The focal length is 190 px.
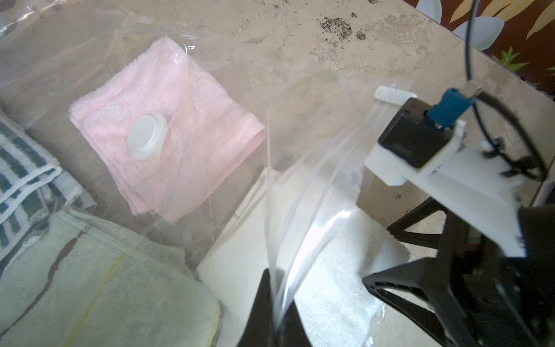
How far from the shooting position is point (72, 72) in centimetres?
28.6

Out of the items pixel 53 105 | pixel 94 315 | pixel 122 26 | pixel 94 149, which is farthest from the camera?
pixel 122 26

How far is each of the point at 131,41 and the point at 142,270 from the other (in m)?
0.325

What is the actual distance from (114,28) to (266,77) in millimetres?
266

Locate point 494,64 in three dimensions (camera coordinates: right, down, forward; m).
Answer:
(0.382, -0.174, 0.339)

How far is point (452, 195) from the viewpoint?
0.347ft

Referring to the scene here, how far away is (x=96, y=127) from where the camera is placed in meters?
0.225

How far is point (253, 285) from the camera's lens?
0.637ft

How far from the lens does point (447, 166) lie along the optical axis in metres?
0.114

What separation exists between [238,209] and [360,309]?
150 millimetres

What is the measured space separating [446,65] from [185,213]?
0.462 m

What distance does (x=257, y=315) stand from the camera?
6.6cm

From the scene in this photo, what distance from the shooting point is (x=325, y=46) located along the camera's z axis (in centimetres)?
33.0

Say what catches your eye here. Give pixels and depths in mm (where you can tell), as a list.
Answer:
- vacuum bag (315, 180)
- pink towel (168, 90): 253 mm
- pale green towel (90, 270): 198 mm

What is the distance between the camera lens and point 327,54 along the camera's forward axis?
32.4 cm

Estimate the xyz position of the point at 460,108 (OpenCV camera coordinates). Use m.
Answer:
(0.097, -0.031, 0.102)

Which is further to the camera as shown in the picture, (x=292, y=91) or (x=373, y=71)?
(x=373, y=71)
